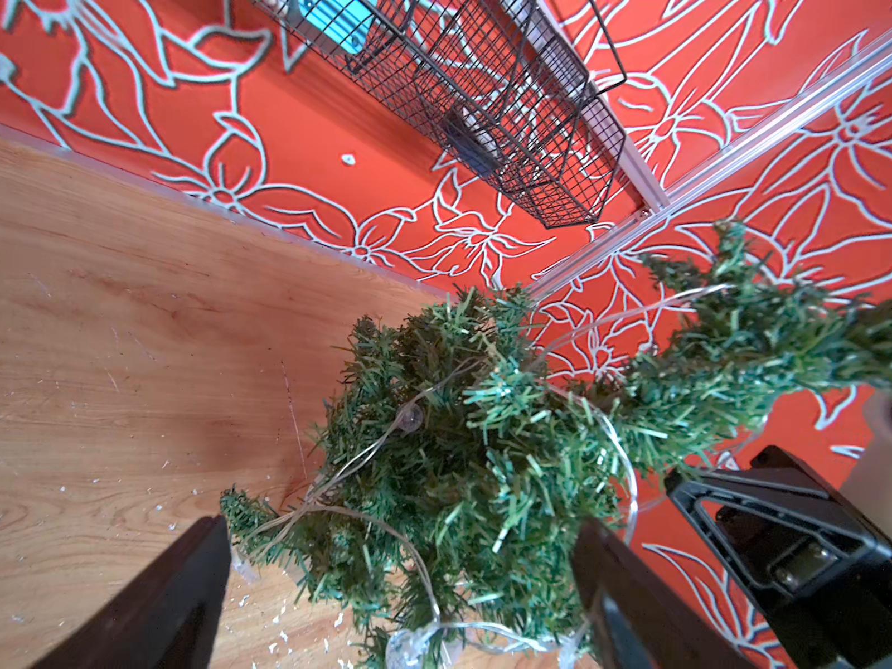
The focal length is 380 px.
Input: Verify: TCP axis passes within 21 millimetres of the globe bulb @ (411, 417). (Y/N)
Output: N
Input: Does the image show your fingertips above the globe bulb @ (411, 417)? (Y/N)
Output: N
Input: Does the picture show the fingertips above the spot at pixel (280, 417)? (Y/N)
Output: N
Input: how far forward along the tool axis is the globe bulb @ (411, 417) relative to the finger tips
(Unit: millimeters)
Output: about 97 millimetres
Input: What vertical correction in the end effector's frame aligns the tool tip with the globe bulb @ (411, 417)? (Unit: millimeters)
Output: down by 45 millimetres
